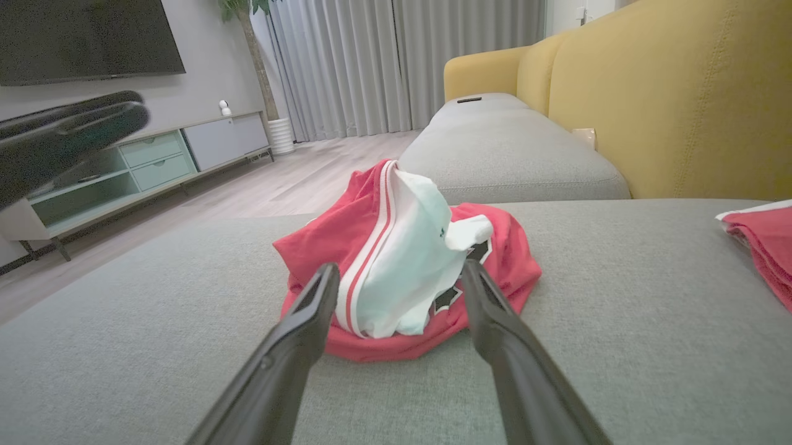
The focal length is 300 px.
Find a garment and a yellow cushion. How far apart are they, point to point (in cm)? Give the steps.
Garment: at (400, 240), depth ≈ 19.8 cm
Yellow cushion: at (672, 70), depth ≈ 49.0 cm
Difference in the image plane ≈ 55.0 cm
Depth difference = 49.0 - 19.8 = 29.2 cm
Straight-line distance = √(difference in the image plane² + depth difference²) = √(55.0² + 29.2²) = 62.3 cm
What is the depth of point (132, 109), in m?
0.12
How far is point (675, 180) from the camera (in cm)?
51.7
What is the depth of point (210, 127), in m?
2.33
